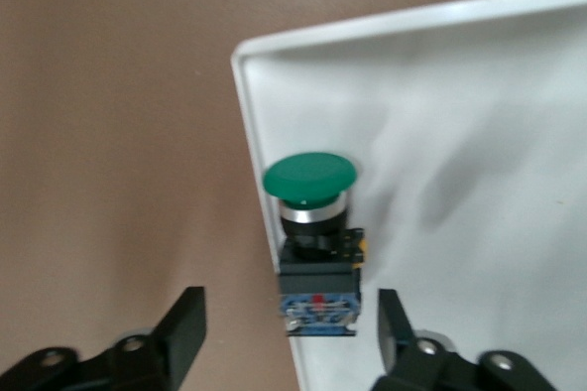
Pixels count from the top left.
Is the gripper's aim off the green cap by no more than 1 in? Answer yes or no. no
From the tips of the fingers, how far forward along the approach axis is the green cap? around 0.4 in
